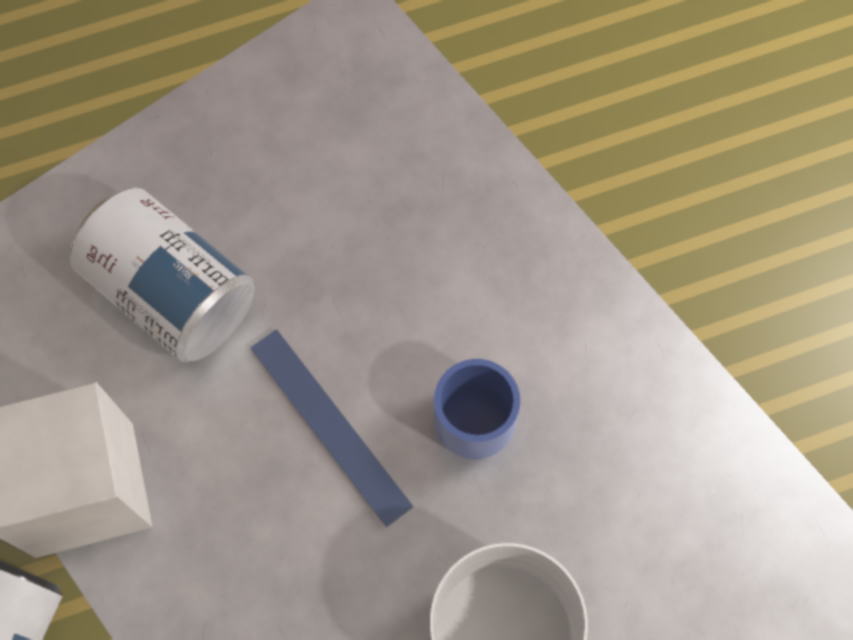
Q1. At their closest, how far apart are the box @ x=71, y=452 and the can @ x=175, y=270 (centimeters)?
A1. About 5.0 cm

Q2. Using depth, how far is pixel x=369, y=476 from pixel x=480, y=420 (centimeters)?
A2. About 8.5 cm

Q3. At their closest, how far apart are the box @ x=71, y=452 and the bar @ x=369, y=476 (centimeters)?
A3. About 9.6 cm

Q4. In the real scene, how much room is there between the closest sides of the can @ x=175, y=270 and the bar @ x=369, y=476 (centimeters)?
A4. About 1.7 cm

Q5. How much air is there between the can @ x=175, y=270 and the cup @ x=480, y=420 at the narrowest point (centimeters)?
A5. About 14.6 cm

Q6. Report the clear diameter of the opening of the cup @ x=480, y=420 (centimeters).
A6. About 4.8 cm

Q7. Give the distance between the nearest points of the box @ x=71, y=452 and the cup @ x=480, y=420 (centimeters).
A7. About 20.1 cm

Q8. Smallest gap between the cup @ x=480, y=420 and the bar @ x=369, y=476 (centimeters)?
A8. About 4.3 cm

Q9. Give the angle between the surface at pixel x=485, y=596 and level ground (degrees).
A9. About 0°

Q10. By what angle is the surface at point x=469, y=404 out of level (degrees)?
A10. About 0°

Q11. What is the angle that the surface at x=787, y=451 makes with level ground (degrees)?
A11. About 0°

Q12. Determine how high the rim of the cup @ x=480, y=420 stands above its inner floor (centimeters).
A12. About 4.5 cm

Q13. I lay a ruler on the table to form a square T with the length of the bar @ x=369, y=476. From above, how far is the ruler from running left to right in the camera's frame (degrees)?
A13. About 36°

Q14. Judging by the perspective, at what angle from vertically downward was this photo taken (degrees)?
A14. About 20°

